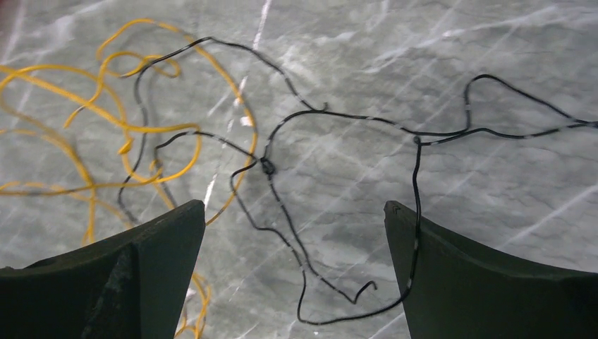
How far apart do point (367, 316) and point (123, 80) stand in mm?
198

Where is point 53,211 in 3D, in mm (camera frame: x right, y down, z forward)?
(-174, 30, 210)

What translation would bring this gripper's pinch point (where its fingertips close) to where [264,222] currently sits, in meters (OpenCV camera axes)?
(-0.017, 0.013, 0.030)

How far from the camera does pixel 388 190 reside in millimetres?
160

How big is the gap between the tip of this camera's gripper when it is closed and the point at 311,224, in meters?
0.029

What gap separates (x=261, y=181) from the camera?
173mm

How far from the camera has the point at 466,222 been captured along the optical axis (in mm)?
156

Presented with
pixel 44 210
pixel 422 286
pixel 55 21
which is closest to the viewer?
pixel 422 286

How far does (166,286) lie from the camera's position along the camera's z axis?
10.7cm

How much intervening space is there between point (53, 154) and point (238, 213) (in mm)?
131

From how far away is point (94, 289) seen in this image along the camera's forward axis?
72 millimetres

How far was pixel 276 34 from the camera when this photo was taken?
0.499ft

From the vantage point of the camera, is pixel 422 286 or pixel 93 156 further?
pixel 93 156

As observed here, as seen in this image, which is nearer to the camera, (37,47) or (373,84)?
(373,84)

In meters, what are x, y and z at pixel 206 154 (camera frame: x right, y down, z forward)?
(-0.056, -0.008, 0.176)

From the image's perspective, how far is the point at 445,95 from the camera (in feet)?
0.471

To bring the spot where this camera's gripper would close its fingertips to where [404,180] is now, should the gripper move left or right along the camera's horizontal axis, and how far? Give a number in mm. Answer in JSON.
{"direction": "right", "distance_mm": 57}

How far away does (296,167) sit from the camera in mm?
167

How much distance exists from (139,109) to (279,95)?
0.085m

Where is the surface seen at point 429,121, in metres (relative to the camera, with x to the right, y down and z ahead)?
(0.060, -0.022, 0.148)

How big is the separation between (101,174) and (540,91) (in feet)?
0.807

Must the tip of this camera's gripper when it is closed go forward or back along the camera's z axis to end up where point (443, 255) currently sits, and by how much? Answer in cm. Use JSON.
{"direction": "back", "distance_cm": 6.4}

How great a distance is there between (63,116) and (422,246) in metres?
0.218

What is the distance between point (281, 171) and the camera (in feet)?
0.555

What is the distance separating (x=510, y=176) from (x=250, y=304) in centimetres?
16.5

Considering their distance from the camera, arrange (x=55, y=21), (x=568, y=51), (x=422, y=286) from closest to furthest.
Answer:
1. (x=422, y=286)
2. (x=568, y=51)
3. (x=55, y=21)

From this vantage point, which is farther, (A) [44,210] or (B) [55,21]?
(A) [44,210]
